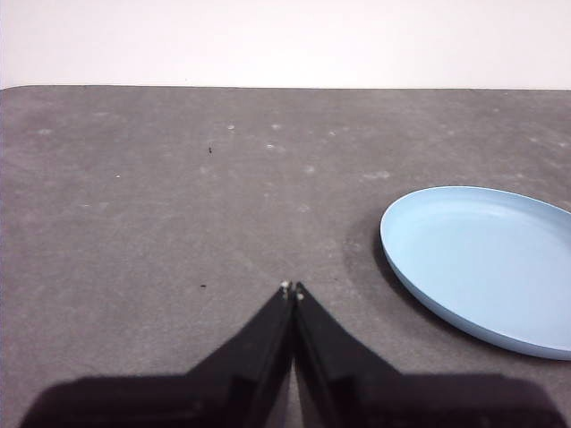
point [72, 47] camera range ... 68.6 centimetres.
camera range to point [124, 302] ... 28.4 centimetres.
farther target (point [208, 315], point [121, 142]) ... Point [121, 142].
